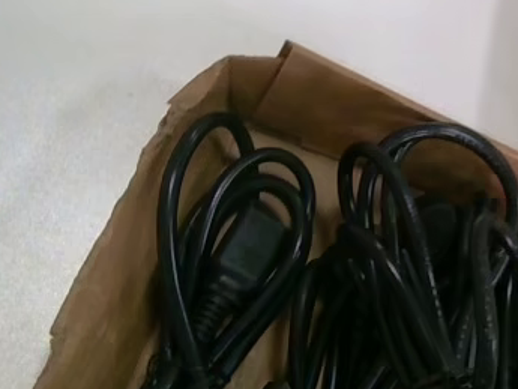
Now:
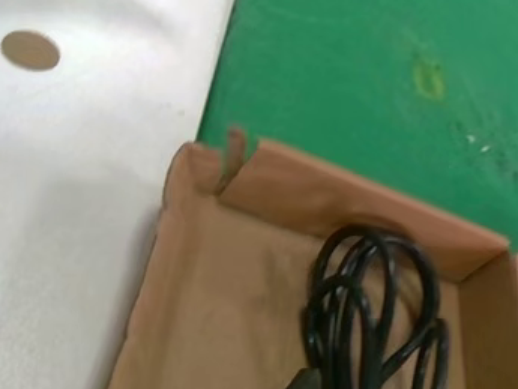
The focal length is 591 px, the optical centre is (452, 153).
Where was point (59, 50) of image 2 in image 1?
out of view
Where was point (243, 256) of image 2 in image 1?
out of view
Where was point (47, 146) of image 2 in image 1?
out of view
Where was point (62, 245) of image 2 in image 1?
out of view
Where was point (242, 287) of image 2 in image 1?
out of view
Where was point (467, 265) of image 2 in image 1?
out of view
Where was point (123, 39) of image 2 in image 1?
out of view
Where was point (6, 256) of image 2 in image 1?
out of view
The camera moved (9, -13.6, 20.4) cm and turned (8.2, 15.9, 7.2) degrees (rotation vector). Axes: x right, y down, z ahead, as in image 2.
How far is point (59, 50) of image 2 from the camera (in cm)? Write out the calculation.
Match in image 1: out of view, so can't triangulate
Depth by eye ≈ 31.7 cm
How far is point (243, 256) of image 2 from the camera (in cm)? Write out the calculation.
Match in image 1: out of view, so can't triangulate
Depth by eye ≈ 31.0 cm
